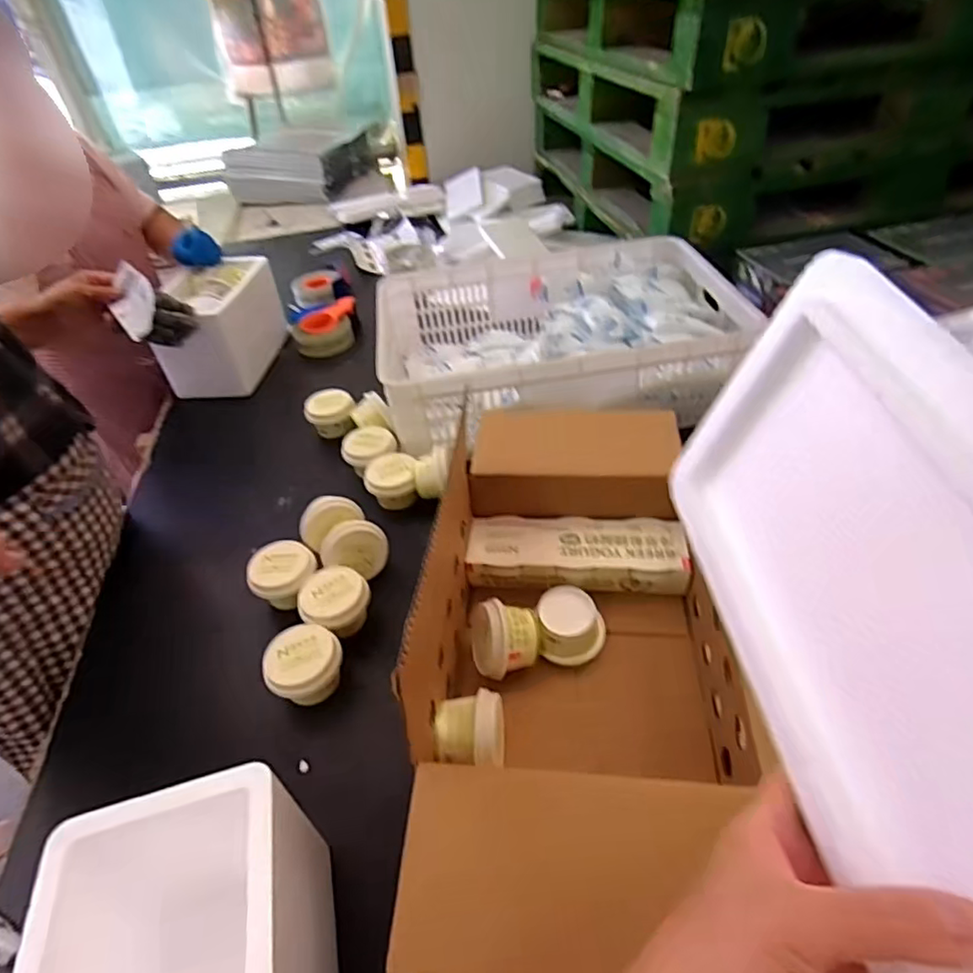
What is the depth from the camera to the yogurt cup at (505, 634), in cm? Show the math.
Edge pixels: (495, 597), (495, 681)
Physical size parallel to the image plane ≈ 9.5 cm
Size in the image = 681 - 597 = 84 px
Focal length ≈ 590 px
Distance from the camera = focal length · physical size / size in the image = 590 · 9.5 / 84 = 66.7 cm
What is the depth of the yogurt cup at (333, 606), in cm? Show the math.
Edge pixels: (296, 602), (370, 602)
Physical size parallel to the image plane ≈ 9.4 cm
Size in the image = 370 - 296 = 74 px
Distance from the camera = focal length · physical size / size in the image = 590 · 9.4 / 74 = 74.9 cm
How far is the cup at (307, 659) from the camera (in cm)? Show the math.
Edge pixels: (302, 623), (302, 706)
Physical size parallel to the image plane ≈ 9.8 cm
Size in the image = 706 - 623 = 83 px
Distance from the camera = focal length · physical size / size in the image = 590 · 9.8 / 83 = 69.7 cm
